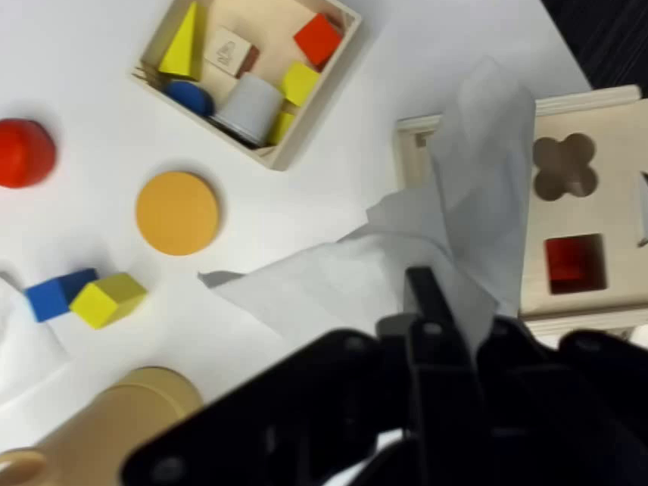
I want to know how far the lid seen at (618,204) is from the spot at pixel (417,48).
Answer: approx 21.4 cm
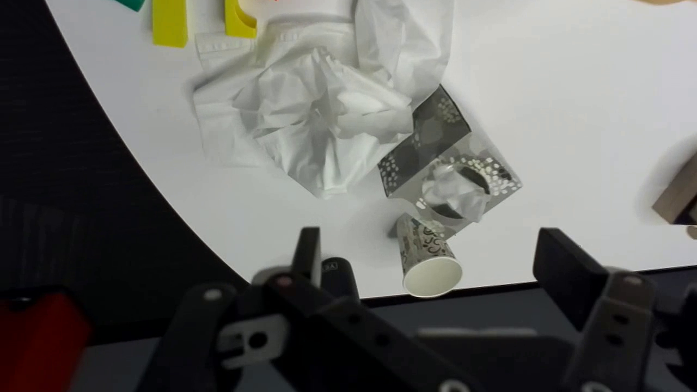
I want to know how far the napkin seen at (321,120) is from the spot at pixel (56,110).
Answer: approx 111.7 cm
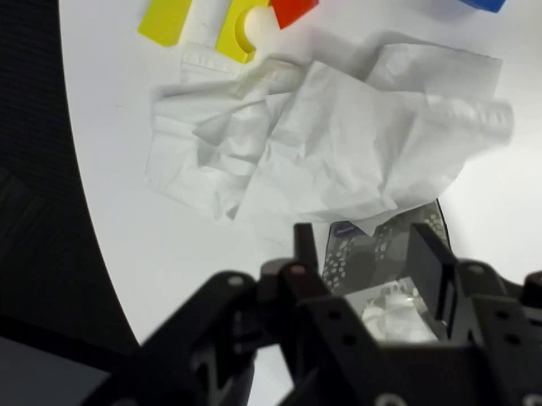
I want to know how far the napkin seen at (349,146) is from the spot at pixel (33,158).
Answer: approx 131.7 cm
